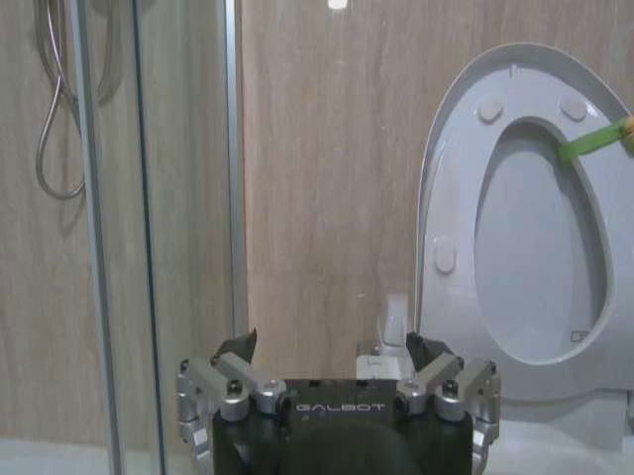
<question>I'd like the distance from the camera to pixel [605, 99]. Answer in cm. Answer in a sentence.</question>
<answer>The camera is 50.6 cm from pixel [605, 99].</answer>
<question>What's the depth of pixel [15, 125] in this frame (cm)? Tell me briefly.</question>
<answer>Looks like 90.4 cm.</answer>
<question>How far is pixel [567, 249] away from pixel [15, 125] (cm)? Tell me briefly.</question>
<answer>Close to 136.9 cm.</answer>
